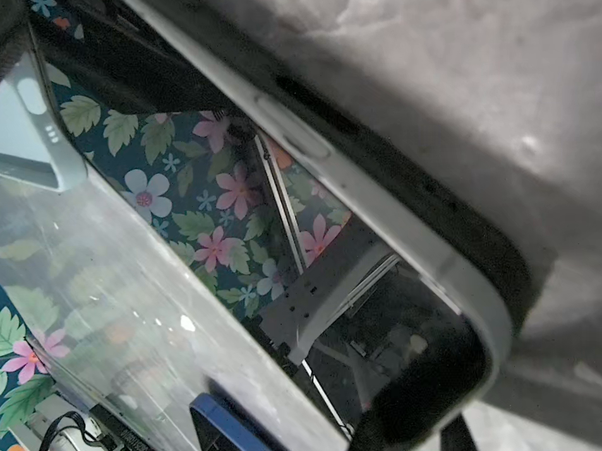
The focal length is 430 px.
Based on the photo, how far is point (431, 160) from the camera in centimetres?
7.2

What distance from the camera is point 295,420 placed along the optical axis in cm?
18.2

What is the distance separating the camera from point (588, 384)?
0.07 m

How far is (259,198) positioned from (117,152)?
4.7cm

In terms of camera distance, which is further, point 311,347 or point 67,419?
point 67,419

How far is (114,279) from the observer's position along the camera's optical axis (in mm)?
262

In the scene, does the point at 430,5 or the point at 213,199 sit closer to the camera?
the point at 430,5

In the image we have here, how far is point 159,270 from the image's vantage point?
203 mm

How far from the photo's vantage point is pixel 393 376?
9.6 cm

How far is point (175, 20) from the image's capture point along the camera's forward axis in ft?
0.28

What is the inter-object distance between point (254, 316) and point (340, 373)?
0.095ft

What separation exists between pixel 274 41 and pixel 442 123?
0.125 ft

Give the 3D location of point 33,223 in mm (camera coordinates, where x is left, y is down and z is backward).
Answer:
(165, -4, -328)

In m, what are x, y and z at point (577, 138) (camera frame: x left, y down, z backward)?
(-0.039, -0.011, -0.052)

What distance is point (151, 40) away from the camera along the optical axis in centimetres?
10.3

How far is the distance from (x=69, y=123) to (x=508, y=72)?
11.8cm

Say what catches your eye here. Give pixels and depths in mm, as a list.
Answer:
- black case (469, 222): 69 mm

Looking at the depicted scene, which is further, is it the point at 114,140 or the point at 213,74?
the point at 114,140
